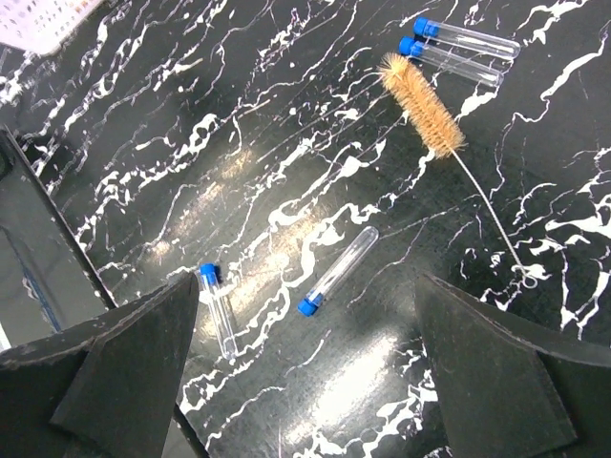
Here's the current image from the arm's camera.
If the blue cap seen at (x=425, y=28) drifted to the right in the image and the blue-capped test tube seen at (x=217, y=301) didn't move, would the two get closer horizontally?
No.
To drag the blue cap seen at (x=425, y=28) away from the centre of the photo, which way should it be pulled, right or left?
Right.
